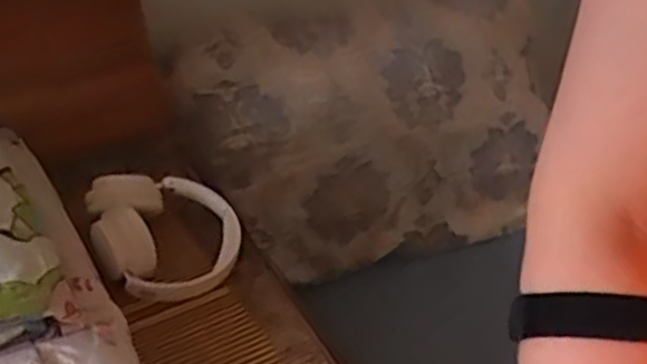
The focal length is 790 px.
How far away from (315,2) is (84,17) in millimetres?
398

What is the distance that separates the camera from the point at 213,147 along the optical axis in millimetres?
1204

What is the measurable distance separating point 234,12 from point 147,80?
0.172 metres

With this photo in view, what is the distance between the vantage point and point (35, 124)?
1.043 metres

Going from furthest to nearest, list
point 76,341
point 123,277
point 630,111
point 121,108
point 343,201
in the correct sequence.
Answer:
1. point 343,201
2. point 121,108
3. point 123,277
4. point 76,341
5. point 630,111

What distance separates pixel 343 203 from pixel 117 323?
59.4cm

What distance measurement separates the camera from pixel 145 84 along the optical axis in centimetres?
112.9

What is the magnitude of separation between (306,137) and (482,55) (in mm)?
390

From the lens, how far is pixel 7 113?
987mm

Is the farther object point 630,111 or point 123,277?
point 123,277

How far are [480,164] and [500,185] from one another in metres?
0.071

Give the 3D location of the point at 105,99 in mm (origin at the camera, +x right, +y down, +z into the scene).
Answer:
(-300, -112, 1096)

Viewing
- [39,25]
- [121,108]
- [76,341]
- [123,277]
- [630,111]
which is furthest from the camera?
[121,108]

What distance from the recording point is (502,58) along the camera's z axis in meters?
1.457

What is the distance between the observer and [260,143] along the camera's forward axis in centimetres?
119.1

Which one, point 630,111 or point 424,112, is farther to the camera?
point 424,112

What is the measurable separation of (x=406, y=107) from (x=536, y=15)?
1.206 ft

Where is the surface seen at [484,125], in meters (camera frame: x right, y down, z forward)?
(0.286, -0.099, 1.415)

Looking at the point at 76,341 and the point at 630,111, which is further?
the point at 76,341

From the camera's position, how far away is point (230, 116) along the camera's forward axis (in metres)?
1.193

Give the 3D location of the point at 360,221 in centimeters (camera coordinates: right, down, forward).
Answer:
(6.3, 6.7, 133.6)

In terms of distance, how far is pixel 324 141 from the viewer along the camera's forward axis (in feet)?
4.058

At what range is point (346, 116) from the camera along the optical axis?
1.249m
